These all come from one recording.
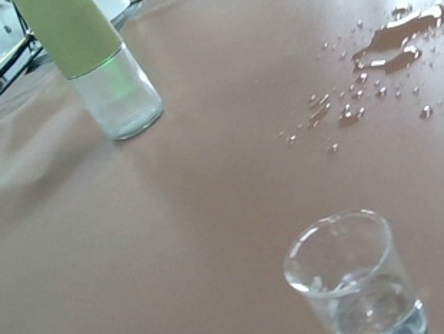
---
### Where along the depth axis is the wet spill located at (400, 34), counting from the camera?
About 498 millimeters.

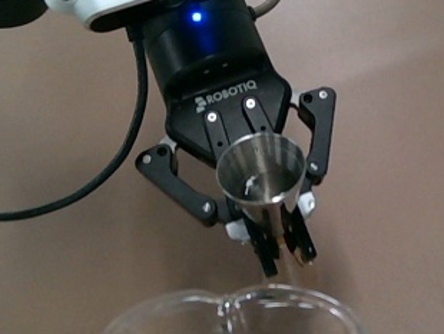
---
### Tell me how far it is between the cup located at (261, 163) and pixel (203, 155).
About 40 millimeters.

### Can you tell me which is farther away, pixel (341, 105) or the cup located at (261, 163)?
Pixel (341, 105).

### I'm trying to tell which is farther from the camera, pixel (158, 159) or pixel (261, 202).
Pixel (158, 159).

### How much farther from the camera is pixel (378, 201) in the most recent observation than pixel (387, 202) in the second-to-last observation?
136 millimeters.

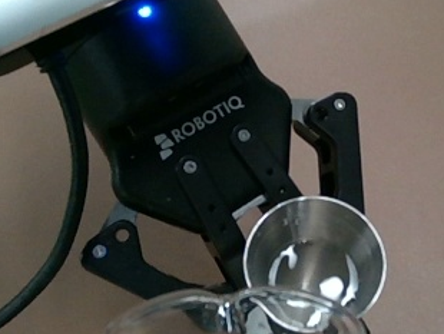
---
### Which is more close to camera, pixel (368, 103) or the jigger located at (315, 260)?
The jigger located at (315, 260).

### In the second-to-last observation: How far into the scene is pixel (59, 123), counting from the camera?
About 696 millimeters.

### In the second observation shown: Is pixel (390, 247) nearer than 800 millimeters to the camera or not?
Yes.

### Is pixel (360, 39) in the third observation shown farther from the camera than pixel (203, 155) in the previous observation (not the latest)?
Yes.

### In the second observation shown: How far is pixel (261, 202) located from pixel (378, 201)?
About 223 millimeters.

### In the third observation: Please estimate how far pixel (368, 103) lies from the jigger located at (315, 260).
About 265 millimeters.

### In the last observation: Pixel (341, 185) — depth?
About 219 millimeters.

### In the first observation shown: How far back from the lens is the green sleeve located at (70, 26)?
About 556 millimeters.

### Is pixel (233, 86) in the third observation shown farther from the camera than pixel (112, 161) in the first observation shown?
No.

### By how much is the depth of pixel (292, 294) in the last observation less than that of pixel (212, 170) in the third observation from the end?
316 millimeters.

